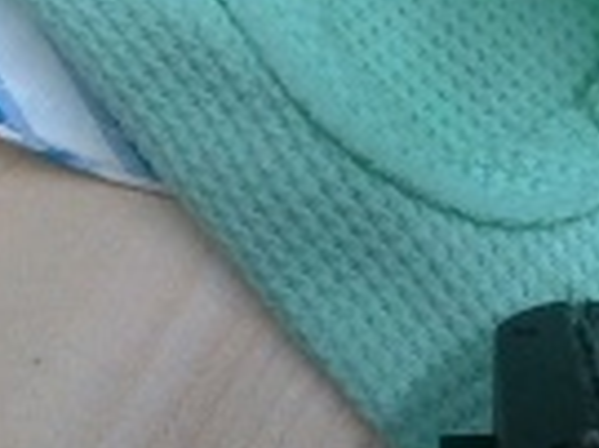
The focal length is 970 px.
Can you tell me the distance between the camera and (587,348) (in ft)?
0.286

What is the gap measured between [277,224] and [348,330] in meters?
0.013

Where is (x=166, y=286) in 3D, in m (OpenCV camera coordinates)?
(-0.016, 0.008, 0.124)

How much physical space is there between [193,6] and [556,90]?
39 millimetres

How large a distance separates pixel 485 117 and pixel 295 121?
20 mm

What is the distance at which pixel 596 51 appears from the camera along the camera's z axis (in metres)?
0.103

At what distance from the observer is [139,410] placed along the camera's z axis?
0.118m

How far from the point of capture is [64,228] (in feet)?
0.425

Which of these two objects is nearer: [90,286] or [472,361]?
[472,361]

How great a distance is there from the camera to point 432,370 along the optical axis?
9.4 centimetres

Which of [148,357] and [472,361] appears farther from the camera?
[148,357]

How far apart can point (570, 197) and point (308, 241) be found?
0.027 metres

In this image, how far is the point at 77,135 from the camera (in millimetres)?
121

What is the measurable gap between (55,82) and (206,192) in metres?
0.023

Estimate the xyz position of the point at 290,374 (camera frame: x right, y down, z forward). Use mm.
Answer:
(-1, 17, 111)

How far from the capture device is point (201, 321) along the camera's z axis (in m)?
0.122

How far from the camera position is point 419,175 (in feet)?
0.321

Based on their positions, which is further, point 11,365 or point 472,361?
point 11,365

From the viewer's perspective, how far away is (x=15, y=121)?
0.126m

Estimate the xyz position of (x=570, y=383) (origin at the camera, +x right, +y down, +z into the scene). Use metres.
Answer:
(0.024, 0.014, 0.082)
